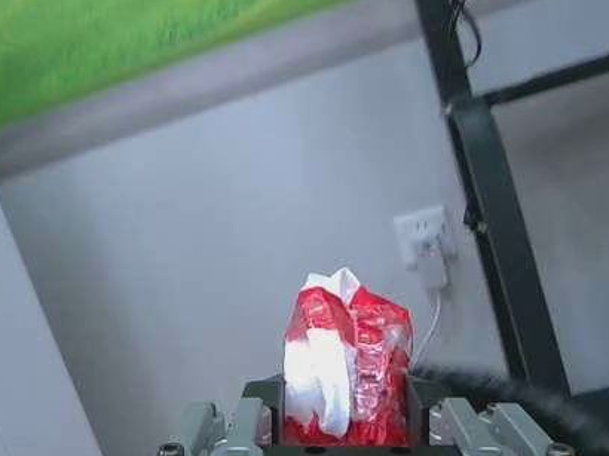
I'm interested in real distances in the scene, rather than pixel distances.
Prompt: Give me the direct distance from pixel (x=271, y=336) to pixel (x=285, y=161). Reply in plain English.
Response: distance from pixel (x=271, y=336) to pixel (x=285, y=161) is roughly 30.7 cm

Prompt: depth from camera for pixel (x=271, y=336)
Reply in plain English.
Response: The z-distance from the camera to pixel (x=271, y=336) is 101.3 cm.

Prompt: I'm wondering how far pixel (x=118, y=183) is from pixel (x=585, y=211). Reply in plain English.
Response: As the crow flies, pixel (x=585, y=211) to pixel (x=118, y=183) is 76.4 cm.

Prompt: If you measured straight from pixel (x=36, y=100) to pixel (x=146, y=198) with a ruler, what would you get? Reply in plain English.
Response: Pixel (x=146, y=198) lies at a distance from pixel (x=36, y=100) of about 24.6 cm.

Prompt: How much distance separates the camera from pixel (x=585, y=211)? Reply in plain English.
Response: The image puts pixel (x=585, y=211) at a depth of 88.9 cm.

Prompt: What distance is pixel (x=118, y=183) from the camera at? Reply in plain English.
Response: The depth of pixel (x=118, y=183) is 100.3 cm.

Prompt: At what distance from the camera does pixel (x=361, y=186) appear? Reply in plain English.
Response: Pixel (x=361, y=186) has a depth from the camera of 93.9 cm.

